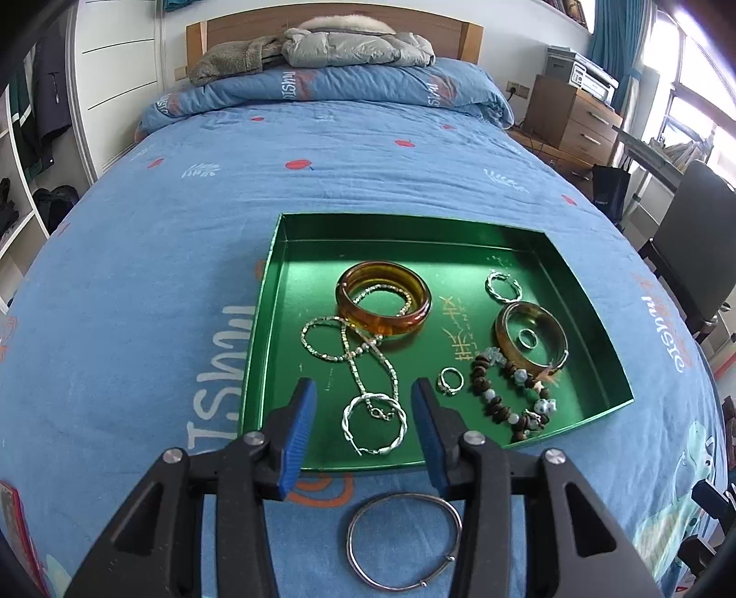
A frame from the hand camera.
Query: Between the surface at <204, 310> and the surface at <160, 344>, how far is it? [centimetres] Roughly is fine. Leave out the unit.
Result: 5
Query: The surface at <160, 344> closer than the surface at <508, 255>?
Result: yep
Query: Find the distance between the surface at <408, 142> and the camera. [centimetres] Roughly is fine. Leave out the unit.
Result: 53
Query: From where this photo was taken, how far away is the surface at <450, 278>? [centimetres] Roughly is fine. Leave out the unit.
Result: 26
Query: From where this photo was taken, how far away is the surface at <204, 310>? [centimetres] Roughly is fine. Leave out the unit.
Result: 21
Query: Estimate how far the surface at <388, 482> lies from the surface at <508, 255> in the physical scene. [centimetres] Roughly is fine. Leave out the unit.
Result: 27
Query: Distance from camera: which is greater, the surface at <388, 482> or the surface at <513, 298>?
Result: surface at <513, 298>
